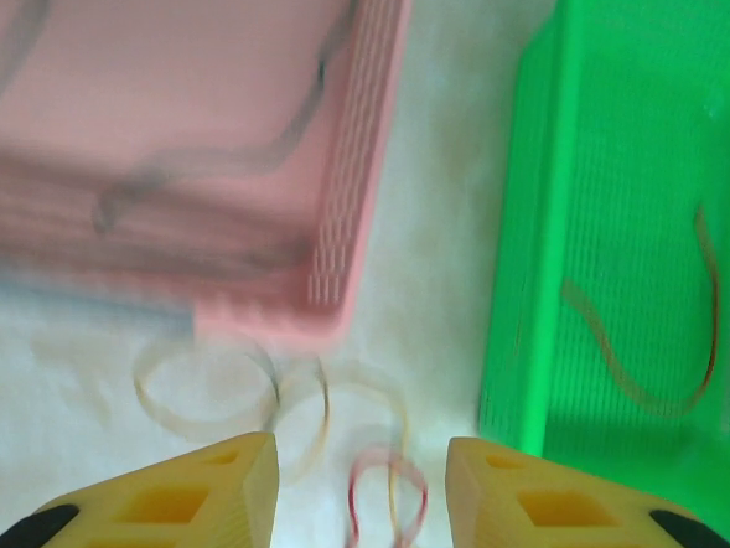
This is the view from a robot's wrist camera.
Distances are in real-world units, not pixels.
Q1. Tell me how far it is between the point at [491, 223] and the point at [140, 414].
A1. Close to 9.7 inches.

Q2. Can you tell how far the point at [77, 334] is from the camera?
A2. About 9.9 inches from the camera.

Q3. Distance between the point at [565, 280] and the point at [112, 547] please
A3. Looks like 13.2 inches.

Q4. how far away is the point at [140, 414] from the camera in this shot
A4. 10.3 inches.

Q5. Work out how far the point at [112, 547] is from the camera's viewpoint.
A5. About 2.3 inches from the camera.

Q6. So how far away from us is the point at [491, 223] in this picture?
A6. 13.2 inches or so.

